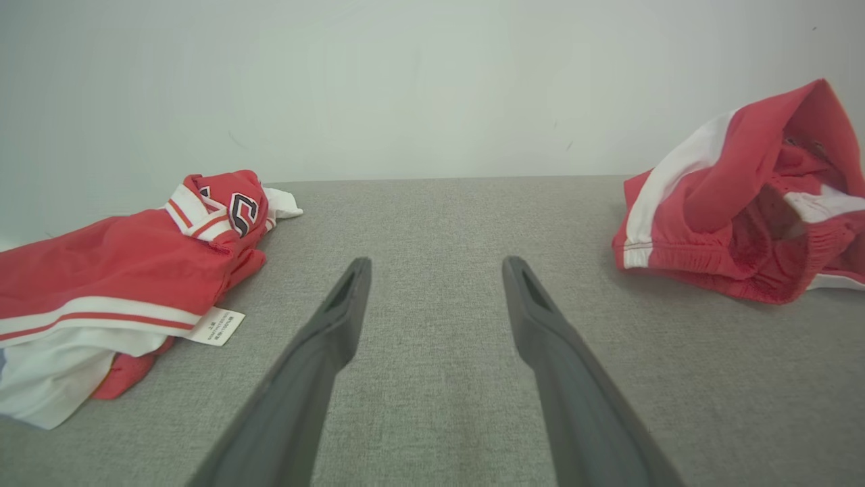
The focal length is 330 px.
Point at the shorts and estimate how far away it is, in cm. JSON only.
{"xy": [743, 203], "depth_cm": 19.0}
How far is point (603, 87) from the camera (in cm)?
53.3
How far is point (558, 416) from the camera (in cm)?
6.6
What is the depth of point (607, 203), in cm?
34.6
